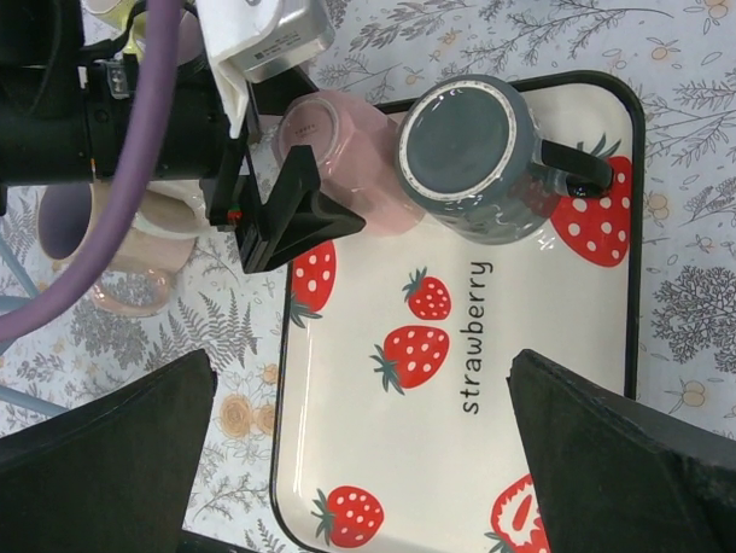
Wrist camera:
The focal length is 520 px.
Question: If this photo were flipped top-to-bottom, on which side would the mug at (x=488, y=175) appear, left or right? Return JSON.
Answer: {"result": "right"}

Question: Viewing the camera frame correctly, on which side of the gripper is the mug, left or right? Return JSON.
Answer: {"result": "right"}

